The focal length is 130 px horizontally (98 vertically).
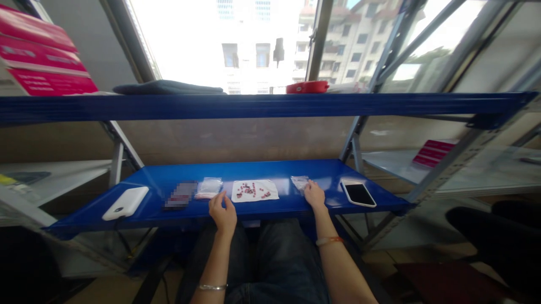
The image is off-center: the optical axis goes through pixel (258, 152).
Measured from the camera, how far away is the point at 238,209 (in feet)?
1.494

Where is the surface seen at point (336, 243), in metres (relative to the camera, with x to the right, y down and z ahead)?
(0.179, 0.278, 0.311)

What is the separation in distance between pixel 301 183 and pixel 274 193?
4.99 inches

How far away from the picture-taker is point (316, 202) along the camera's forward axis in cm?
41.2

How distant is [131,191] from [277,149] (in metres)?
0.847

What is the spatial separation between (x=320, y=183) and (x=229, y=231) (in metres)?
0.716

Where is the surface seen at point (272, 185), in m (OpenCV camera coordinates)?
(0.057, 0.180, 0.553)

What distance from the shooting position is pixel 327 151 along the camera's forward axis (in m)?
1.118

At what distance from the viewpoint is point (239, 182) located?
0.570 meters

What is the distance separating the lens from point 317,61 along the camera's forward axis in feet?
2.323

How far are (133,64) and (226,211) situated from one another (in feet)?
3.110

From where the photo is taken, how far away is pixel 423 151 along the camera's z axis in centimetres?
60.2

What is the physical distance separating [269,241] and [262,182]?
0.265 meters

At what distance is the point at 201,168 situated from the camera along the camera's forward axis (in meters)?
1.016

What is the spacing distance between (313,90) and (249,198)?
45.7 centimetres

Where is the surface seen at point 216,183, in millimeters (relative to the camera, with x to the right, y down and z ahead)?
(-166, 162, 542)

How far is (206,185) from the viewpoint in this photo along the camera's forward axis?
1.716 ft

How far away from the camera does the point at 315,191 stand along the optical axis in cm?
46.2
